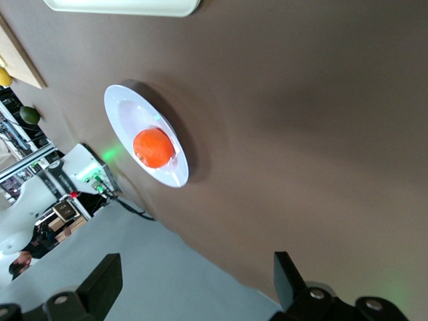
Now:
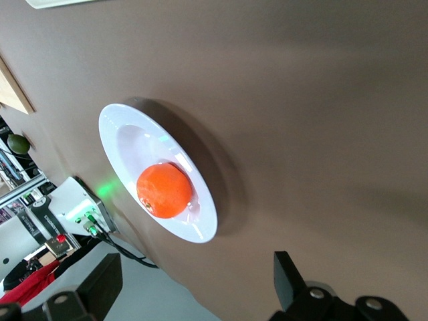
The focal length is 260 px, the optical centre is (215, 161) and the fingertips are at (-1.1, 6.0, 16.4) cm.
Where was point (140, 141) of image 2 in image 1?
[135, 112]
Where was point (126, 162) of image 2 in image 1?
[125, 127]
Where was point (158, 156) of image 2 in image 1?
[148, 123]
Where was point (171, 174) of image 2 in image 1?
[157, 136]
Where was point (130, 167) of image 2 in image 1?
[128, 131]
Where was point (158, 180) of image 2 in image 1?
[148, 140]
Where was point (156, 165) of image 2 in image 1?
[147, 129]
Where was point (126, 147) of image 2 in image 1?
[125, 117]
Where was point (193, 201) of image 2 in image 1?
[173, 155]
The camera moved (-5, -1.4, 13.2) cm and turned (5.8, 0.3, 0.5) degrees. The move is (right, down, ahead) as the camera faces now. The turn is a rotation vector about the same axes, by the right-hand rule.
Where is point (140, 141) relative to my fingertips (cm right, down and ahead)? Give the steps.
Match in image 1: (135, 112)
Lens distortion: small
Corrected for the turn = (135, 112) rotated by (-5.8, -0.3, -0.5) degrees = (134, 139)
Parallax in x = 134 - 140 = -6 px, too small to triangulate
Estimated depth ~ 35.4 cm
Right of the camera = (x - centre x) * depth / focal length = (140 - 215) * 35.4 / 260 = -10.2 cm
Down from the camera = (y - centre y) * depth / focal length = (141 - 161) * 35.4 / 260 = -2.7 cm
Offset = (right, down, depth) - fingertips = (-10.2, -2.7, 35.4) - (-1.1, 6.0, 16.4) = (-9.1, -8.7, 19.0) cm
Would the fingertips close on that exact spot? no
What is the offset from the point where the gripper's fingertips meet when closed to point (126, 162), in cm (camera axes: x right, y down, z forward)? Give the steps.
Match in image 1: (125, 127)
Lens distortion: small
Corrected for the turn = (125, 127) rotated by (-5.8, -0.3, -0.5) degrees = (124, 154)
Parallax in y = 154 - 162 = -8 px, too small to triangulate
Estimated depth ~ 39.3 cm
Right of the camera = (x - centre x) * depth / focal length = (126 - 215) * 39.3 / 260 = -13.5 cm
Down from the camera = (y - centre y) * depth / focal length = (162 - 161) * 39.3 / 260 = 0.2 cm
Offset = (right, down, depth) - fingertips = (-13.5, 0.2, 39.3) - (-1.1, 6.0, 16.4) = (-12.4, -5.8, 22.9) cm
Would the fingertips close on that exact spot? no
